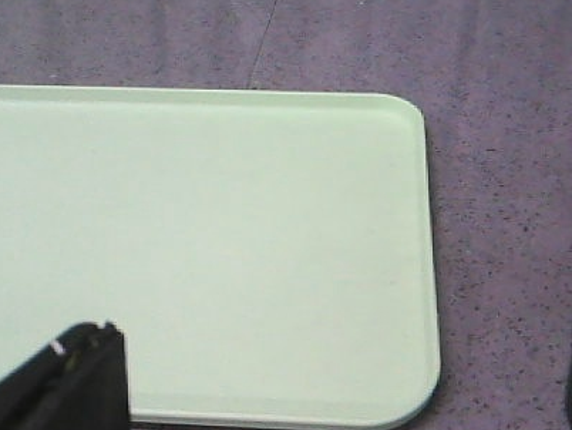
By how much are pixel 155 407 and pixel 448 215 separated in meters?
0.195

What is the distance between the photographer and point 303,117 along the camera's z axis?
0.483 meters

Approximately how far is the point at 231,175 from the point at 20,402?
34.8 cm

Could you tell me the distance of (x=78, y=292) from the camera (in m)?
0.368

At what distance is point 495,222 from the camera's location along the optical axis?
39.7 centimetres

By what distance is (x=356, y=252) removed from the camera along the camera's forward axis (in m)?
0.379

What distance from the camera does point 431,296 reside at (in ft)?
1.127

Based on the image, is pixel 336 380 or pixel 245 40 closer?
pixel 336 380

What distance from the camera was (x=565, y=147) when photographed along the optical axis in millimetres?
450

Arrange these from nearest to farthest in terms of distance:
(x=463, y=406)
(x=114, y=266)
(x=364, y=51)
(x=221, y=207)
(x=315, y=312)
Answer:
(x=463, y=406) → (x=315, y=312) → (x=114, y=266) → (x=221, y=207) → (x=364, y=51)

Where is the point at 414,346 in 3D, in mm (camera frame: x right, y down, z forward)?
(60, 62, 330)

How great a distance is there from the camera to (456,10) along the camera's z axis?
24.55 inches

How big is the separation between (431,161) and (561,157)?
3.30 inches

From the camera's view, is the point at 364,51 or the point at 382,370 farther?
the point at 364,51

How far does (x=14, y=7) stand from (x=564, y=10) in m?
0.508

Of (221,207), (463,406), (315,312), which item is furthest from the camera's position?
(221,207)

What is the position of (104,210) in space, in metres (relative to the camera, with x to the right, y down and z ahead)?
(-0.105, -0.003, 0.415)

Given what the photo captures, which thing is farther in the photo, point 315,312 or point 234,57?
point 234,57

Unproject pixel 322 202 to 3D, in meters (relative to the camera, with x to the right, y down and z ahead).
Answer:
(0.021, -0.007, 0.412)

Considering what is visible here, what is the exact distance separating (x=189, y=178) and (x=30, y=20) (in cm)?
31.4

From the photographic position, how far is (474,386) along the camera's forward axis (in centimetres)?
31.4

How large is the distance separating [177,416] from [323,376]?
0.215 ft

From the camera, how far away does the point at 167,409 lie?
30.8cm
